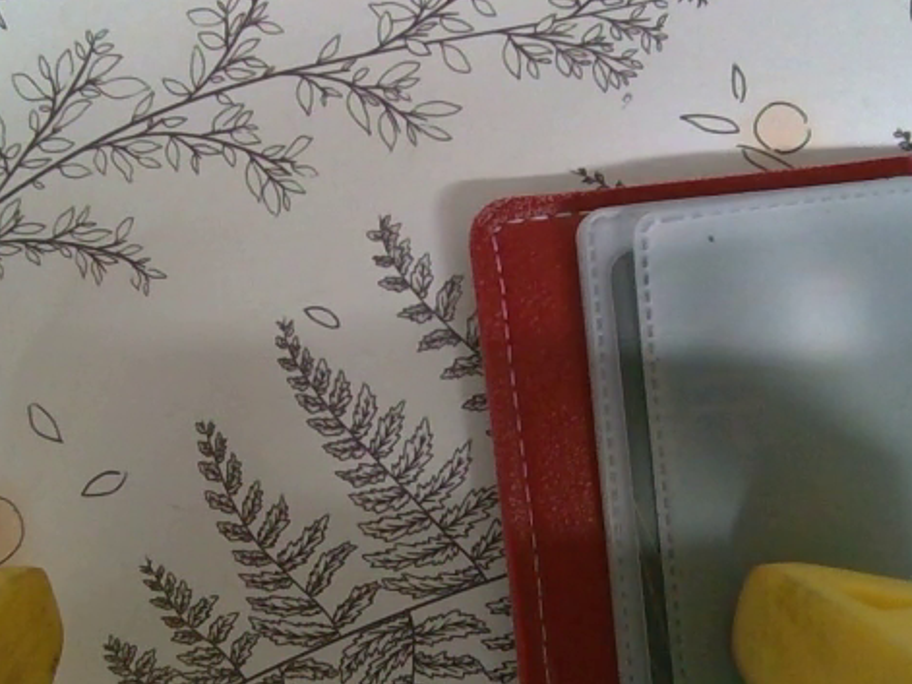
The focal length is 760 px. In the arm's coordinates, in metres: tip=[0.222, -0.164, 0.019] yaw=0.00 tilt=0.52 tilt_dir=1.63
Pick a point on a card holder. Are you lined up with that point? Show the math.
Card holder: at (535, 495)
Going straight down, the gripper lands at: (431, 577)
Offset right in the image: about 0.014 m
Offset up in the image: about 0.012 m
Image right, in the arm's axes = (cos(yaw), sin(yaw)) = (cos(0.00), sin(0.00)) = (1.000, 0.000)
Image up, in the arm's axes = (-sin(yaw), cos(yaw)) = (0.000, 1.000)
Move = offset right * image right + offset up * image up = 0.014 * (1.000, 0.000) + 0.012 * (0.000, 1.000) = (0.014, 0.012) m
New position = tip + move = (0.222, -0.164) + (0.014, 0.012) = (0.236, -0.152) m
Distance to move = sqrt(0.014^2 + 0.012^2) = 0.018 m
Lined up (within 0.02 m)? 0.018 < 0.02, so yes
